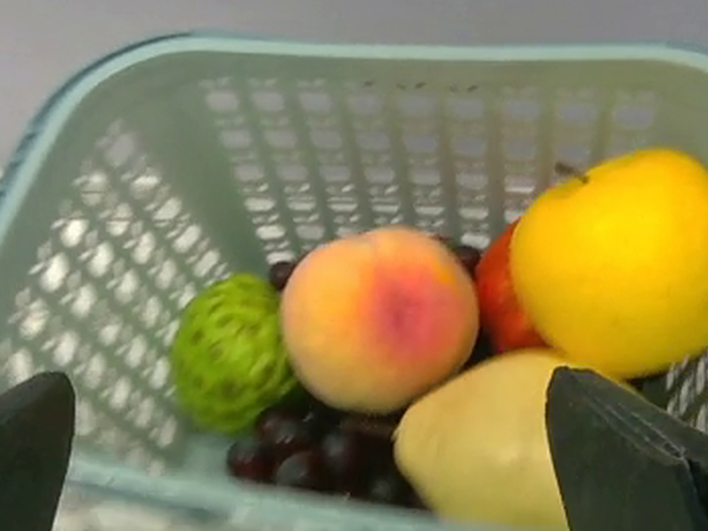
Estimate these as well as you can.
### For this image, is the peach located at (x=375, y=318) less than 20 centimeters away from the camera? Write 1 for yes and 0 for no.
0

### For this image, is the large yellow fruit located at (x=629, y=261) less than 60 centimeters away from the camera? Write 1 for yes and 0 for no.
1

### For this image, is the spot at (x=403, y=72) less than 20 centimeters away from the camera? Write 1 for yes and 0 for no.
0

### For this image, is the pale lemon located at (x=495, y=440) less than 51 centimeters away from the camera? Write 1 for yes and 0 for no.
1

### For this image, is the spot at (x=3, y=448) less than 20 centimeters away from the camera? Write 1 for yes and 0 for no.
1

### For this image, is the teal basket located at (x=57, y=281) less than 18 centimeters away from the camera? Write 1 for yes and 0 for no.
0

